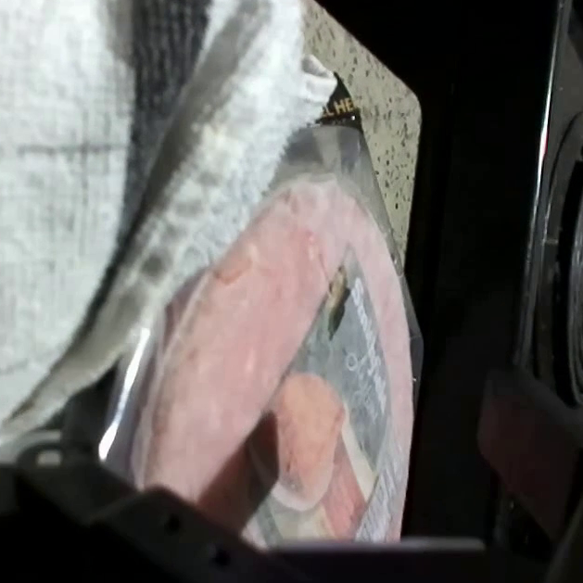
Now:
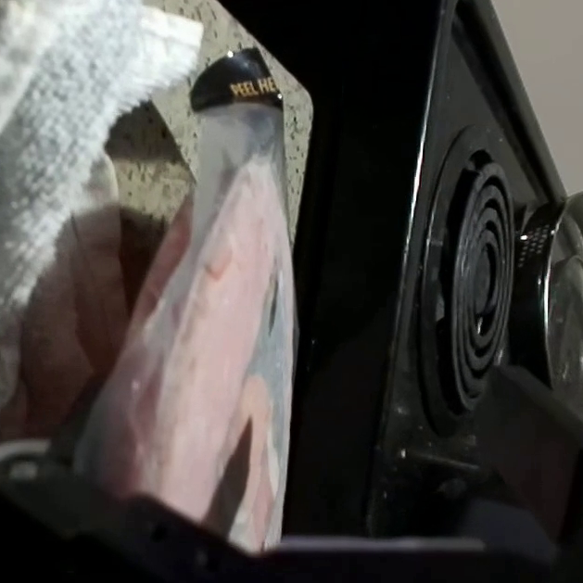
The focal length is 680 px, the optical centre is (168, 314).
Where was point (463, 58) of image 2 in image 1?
[573, 45]
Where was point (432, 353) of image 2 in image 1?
[538, 356]
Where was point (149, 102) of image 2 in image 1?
hidden
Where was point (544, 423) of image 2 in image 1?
on the gripper
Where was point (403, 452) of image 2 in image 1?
hidden
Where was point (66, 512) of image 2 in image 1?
on the gripper
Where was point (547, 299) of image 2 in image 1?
out of view
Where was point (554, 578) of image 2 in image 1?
on the gripper
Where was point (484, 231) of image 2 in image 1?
out of view
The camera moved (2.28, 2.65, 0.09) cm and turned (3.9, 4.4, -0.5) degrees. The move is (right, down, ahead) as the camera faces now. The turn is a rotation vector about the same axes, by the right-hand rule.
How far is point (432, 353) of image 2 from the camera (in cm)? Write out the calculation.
Same point in image 1: (538, 356)
Lens distortion: small
With the camera's turn undone = (538, 356) rotated by (-3.9, -4.4, 0.5) degrees = (474, 403)
Disparity in y = 403 − 353 = 50 px
Pixels from centre = 403 − 314 = 89 px
Depth = (focal length × move down − pixels from centre × move ahead) ÷ disparity = (680 × 2.65 − 89 × 0.09) ÷ 50 = (1802 − 8.01) ÷ 50 = 1793.99 ÷ 50 = 35.9 cm
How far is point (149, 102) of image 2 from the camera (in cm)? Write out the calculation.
Same point in image 1: hidden, so can't triangulate
Estimated depth ≈ 23.2 cm
